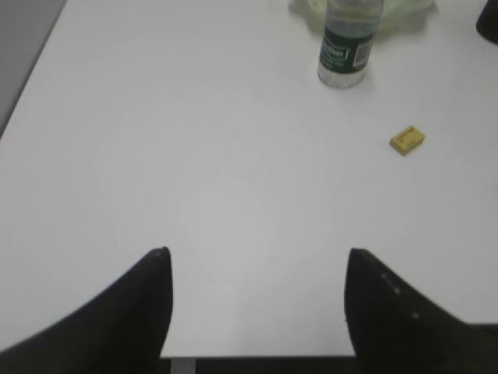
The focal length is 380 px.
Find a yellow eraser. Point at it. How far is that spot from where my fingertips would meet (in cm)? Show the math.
Where the fingertips would meet: pixel (256, 274), depth ≈ 12.0 cm
Yellow eraser: pixel (410, 138), depth ≈ 41.6 cm
Ahead = object depth - fingertip depth = 41.6 - 12.0 = 29.6 cm
Right of the fingertips ≈ 17.2 cm
Down from the fingertips ≈ -6.9 cm
Straight-line distance = √(ahead² + right² + down²) = √(29.6² + 17.2² + (-6.9)²) = 34.9 cm
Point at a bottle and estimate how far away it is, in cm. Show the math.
Pixel: (352, 19)
Opposite edges: (323, 38), (371, 45)
Size in pixels = √((371 - 323)² + (45 - 38)²) = 49 px
Real size ≈ 5.3 cm
Depth = focal length · real size / size in pixels = 380 · 5.3 / 49 = 41.1 cm
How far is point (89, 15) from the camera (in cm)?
57.3
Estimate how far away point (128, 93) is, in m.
0.479
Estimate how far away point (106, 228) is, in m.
0.375
